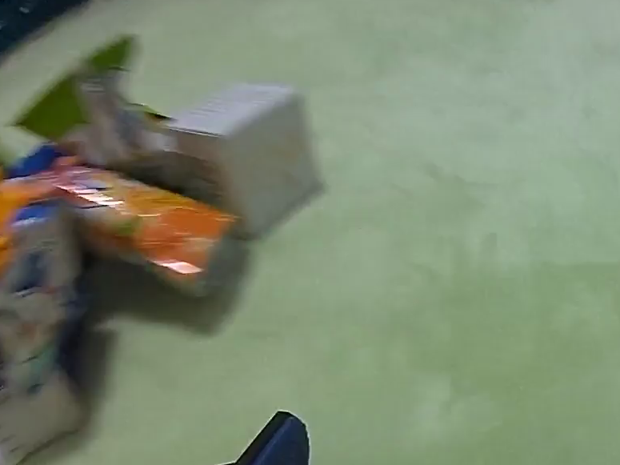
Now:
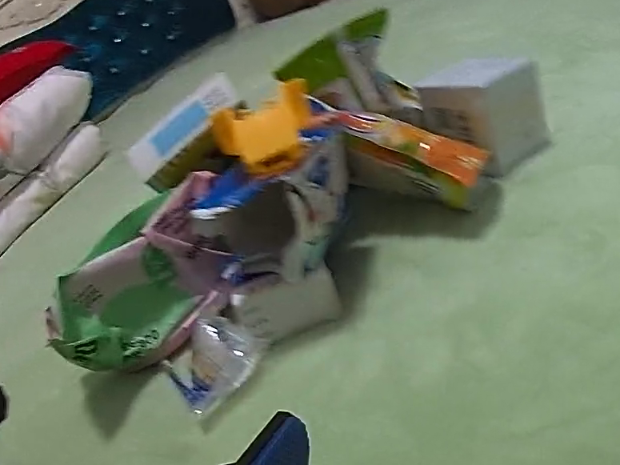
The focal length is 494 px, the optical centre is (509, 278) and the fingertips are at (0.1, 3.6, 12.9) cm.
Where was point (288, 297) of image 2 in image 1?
[24, 413]
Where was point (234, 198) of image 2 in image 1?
out of view
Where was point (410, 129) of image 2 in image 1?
[144, 193]
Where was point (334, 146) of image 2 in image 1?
[57, 227]
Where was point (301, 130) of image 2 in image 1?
[11, 219]
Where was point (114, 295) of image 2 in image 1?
out of view
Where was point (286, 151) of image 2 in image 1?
out of view
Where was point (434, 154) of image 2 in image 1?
[158, 234]
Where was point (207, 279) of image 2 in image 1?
out of view
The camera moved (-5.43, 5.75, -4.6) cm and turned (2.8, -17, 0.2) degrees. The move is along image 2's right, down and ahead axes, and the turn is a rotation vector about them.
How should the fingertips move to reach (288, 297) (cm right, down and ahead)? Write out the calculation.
In image 1: (24, 413)
Lens distortion: too large to triangulate
Depth ≈ 22.5 cm
Right of the camera ≈ -10.8 cm
Down from the camera ≈ 0.9 cm
From the fingertips = (right, down, depth) - fingertips = (-10.8, 0.9, 22.5) - (0.1, 3.6, 12.9) = (-10.9, -2.7, 9.6) cm
Between the fingers? no
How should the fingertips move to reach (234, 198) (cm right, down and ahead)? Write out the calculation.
In image 1: out of view, so can't triangulate
Depth ≈ 18.9 cm
Right of the camera ≈ -12.0 cm
Down from the camera ≈ -3.5 cm
From the fingertips = (right, down, depth) - fingertips = (-12.0, -3.5, 18.9) - (0.1, 3.6, 12.9) = (-12.1, -7.1, 6.0) cm
Between the fingers? no
